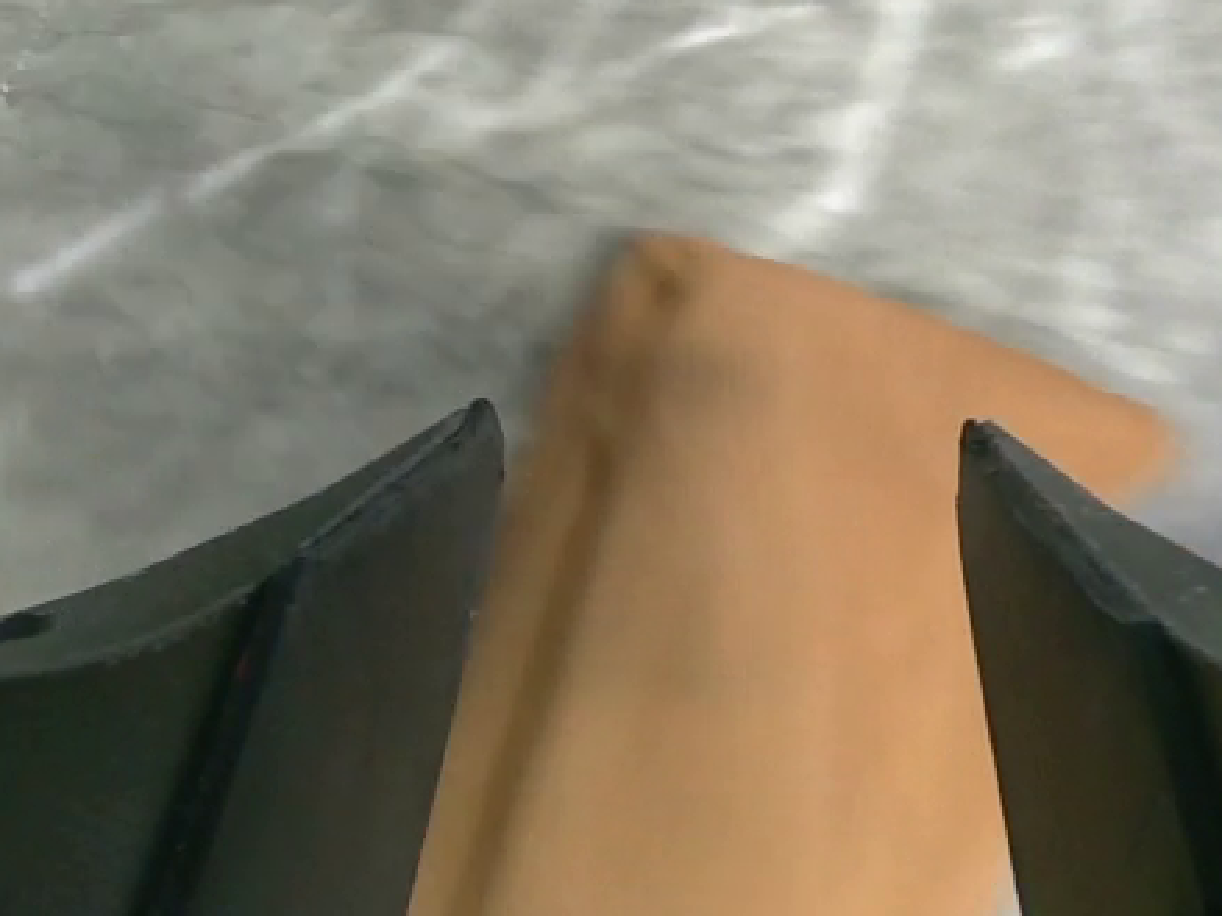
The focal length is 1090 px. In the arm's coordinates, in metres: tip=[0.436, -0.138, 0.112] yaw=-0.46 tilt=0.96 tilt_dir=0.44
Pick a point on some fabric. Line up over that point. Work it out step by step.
Fabric: at (722, 750)
Where the gripper would land: (435, 333)
Offset right in the image ≈ 0.066 m
Offset up in the image ≈ -0.115 m
Image right, in the arm's axes = (cos(yaw), sin(yaw)) = (cos(-0.46), sin(-0.46)) = (0.896, -0.444)
Image up, in the arm's axes = (-sin(yaw), cos(yaw)) = (0.444, 0.896)
Move = offset right × image right + offset up × image up = 0.066 × (0.896, -0.444) + (-0.115) × (0.444, 0.896) = (0.008, -0.132) m
Target = tip + move = (0.436, -0.138) + (0.008, -0.132) = (0.444, -0.270) m
Distance to move = √(0.008² + (-0.132)²) = 0.132 m
Already lined up (within 0.02 m)? 0.132 ≥ 0.02, so no
